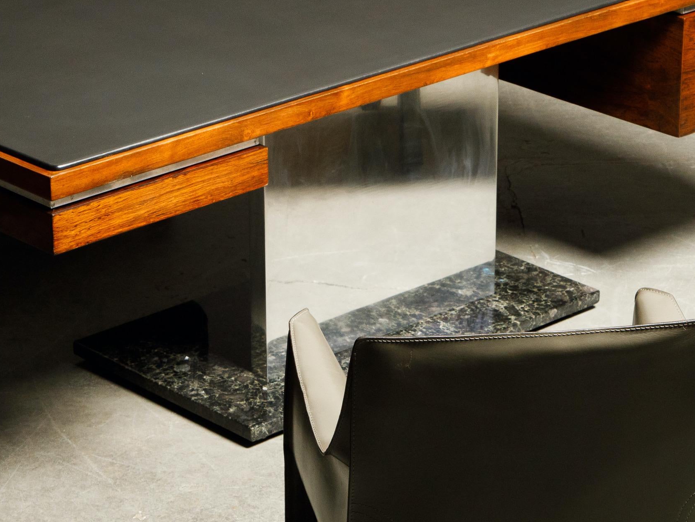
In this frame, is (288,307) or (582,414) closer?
(582,414)

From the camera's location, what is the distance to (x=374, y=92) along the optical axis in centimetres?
315

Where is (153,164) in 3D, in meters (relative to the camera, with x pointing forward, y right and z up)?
(2.85, -0.32, 0.16)

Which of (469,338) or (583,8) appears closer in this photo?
(469,338)

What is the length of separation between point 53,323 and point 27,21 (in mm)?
780

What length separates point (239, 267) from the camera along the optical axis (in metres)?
4.18

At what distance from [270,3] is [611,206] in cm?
131

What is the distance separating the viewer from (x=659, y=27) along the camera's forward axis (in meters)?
3.67

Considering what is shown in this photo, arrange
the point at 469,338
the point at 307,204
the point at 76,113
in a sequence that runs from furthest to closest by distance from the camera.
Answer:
the point at 307,204 > the point at 76,113 > the point at 469,338

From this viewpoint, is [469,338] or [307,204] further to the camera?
[307,204]

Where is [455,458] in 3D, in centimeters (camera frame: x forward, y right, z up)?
(230, 14, -26)

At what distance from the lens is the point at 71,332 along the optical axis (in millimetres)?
3882

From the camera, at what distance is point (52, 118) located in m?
2.95

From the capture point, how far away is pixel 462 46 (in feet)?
10.8

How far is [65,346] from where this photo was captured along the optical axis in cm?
382

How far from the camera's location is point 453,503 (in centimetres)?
233

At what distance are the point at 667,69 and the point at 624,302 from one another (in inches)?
22.5

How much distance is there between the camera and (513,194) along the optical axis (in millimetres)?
4562

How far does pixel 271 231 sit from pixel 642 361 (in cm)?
137

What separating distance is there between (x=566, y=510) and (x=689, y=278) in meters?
1.78

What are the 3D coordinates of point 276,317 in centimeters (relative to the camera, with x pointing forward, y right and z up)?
(358, -14, -12)

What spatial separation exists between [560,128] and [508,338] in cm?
284

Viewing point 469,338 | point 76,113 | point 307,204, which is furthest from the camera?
point 307,204
